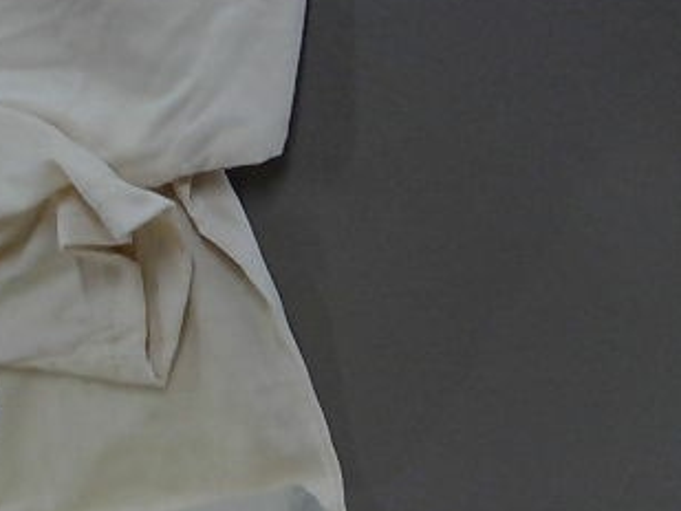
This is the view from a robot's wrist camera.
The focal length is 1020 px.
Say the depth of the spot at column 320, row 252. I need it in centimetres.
32.8 cm.
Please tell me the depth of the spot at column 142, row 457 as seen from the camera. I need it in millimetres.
344 mm.
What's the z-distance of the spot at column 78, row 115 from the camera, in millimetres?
329 mm.
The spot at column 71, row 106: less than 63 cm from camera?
Yes.
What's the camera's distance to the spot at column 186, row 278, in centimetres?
33.3 cm.
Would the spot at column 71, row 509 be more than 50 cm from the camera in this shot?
No.
